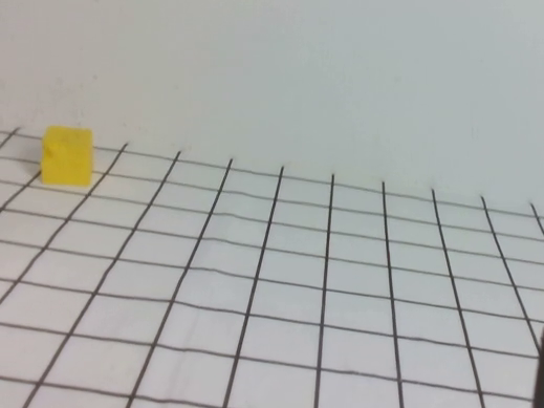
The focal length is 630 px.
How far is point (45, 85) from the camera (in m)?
0.568
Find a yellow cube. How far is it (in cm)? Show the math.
Pixel: (66, 147)
Edge pixels: (66, 183), (68, 128)
Size in pixels = √((68 − 66)² + (183 − 128)²) = 55 px
Real size ≈ 4.6 cm
Depth = focal length × real size ÷ size in pixels = 630 × 4.6 ÷ 55 = 52.7 cm
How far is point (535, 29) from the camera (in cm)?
52.2
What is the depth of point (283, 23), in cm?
53.5
